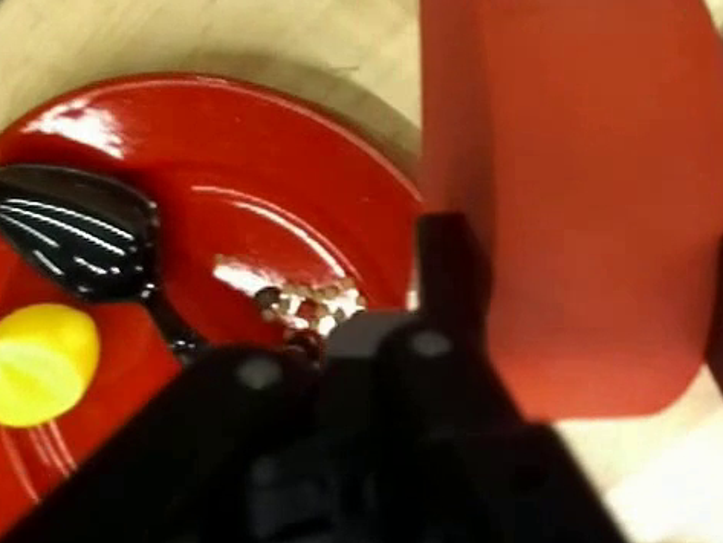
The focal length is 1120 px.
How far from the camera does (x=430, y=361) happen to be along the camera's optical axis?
0.123m

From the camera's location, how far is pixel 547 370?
0.158 meters

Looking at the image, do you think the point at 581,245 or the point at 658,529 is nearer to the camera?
the point at 581,245

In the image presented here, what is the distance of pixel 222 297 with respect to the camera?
48.0 cm

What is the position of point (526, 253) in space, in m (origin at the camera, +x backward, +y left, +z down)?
(-0.149, -0.022, -0.003)

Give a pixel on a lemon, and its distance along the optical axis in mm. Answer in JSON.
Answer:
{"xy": [32, 364], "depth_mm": 471}

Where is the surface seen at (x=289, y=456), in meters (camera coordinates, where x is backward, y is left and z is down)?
(-0.115, 0.007, 0.018)

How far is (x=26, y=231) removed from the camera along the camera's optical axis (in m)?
0.459

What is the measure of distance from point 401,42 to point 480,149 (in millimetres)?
286

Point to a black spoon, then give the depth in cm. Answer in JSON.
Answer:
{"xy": [71, 230], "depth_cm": 45.6}

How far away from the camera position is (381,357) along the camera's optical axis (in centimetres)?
12.4

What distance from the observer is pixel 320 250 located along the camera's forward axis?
0.459 meters

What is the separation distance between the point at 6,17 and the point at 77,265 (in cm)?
11.5

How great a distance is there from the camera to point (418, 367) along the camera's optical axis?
0.398 feet

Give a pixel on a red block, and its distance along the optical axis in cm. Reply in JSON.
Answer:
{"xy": [589, 124], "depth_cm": 15.0}

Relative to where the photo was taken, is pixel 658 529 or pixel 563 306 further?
pixel 658 529

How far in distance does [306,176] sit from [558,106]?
296mm

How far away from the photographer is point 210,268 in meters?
0.478

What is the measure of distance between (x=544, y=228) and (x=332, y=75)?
30.5 centimetres

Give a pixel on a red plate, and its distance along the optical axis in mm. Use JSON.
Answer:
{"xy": [272, 129], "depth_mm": 432}

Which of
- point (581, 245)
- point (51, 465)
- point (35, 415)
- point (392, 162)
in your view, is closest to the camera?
point (581, 245)
